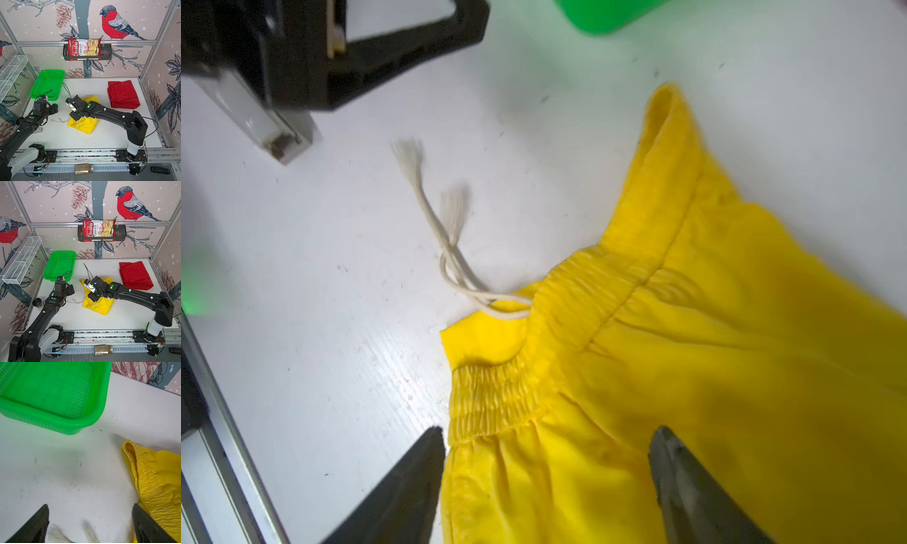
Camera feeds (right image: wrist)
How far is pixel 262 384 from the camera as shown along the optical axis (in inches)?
9.44

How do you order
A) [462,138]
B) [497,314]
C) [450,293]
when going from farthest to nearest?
[462,138] → [450,293] → [497,314]

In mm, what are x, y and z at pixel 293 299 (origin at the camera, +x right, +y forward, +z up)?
(-202, 251, -21)

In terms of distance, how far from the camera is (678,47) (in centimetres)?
29.2

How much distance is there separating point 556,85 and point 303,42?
0.24 meters

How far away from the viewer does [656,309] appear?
0.18 m

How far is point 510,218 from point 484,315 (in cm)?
8.1

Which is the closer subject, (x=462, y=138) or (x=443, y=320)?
(x=443, y=320)

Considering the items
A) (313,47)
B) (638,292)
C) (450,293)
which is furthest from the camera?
(450,293)

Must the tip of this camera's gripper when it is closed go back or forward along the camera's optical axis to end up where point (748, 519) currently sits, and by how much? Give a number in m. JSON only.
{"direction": "back", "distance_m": 0.034}

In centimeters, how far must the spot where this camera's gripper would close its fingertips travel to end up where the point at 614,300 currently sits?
9.9

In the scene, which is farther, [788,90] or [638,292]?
[788,90]

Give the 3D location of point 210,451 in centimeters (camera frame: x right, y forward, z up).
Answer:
(-24.4, 23.0, -12.3)

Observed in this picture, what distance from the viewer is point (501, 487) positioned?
17.5 cm

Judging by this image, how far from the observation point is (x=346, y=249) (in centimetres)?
25.8

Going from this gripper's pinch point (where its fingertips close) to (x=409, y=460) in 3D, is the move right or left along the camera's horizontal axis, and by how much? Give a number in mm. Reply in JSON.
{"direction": "left", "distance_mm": 35}

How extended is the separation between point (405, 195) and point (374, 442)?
0.607ft

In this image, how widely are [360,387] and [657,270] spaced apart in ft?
0.78

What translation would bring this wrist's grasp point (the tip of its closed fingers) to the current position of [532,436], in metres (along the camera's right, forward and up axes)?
(-0.008, 0.094, -0.045)

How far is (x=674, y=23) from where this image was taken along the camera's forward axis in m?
0.30

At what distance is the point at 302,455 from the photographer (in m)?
0.23

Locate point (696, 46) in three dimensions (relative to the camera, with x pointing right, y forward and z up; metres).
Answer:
(0.149, 0.292, 0.206)

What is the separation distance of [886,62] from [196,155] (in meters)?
0.65

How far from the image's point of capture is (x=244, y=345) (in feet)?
0.80

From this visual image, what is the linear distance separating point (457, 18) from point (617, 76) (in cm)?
20.9

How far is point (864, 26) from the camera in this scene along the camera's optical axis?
297 millimetres

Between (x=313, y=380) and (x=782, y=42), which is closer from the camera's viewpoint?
(x=313, y=380)
